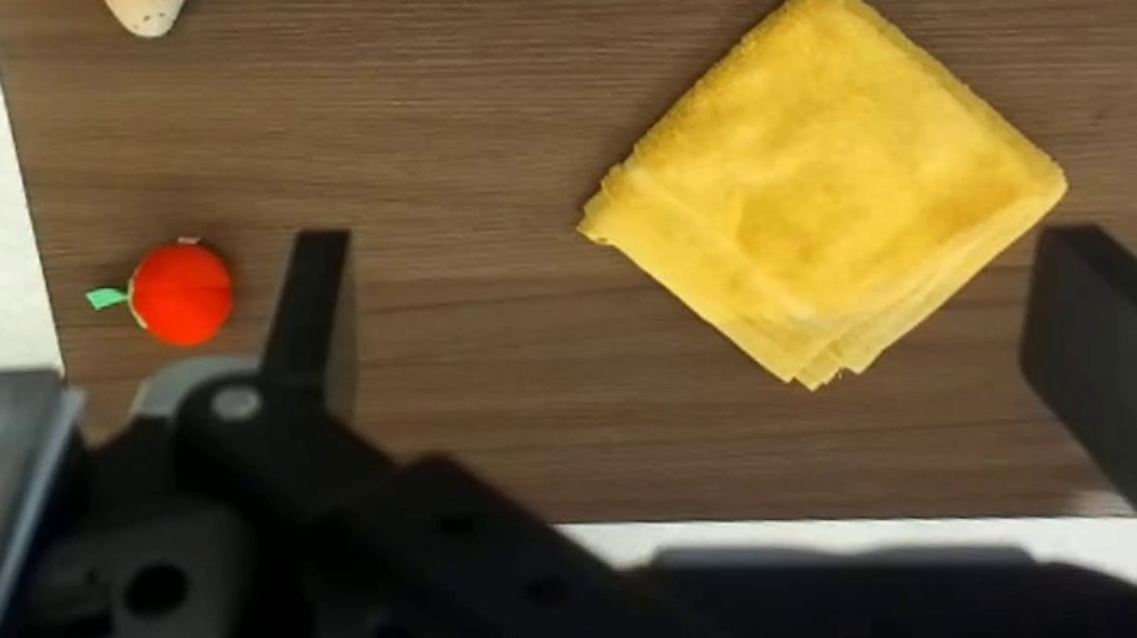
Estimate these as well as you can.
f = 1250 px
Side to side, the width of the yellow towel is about 0.172 m.
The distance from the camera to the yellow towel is 0.615 m.
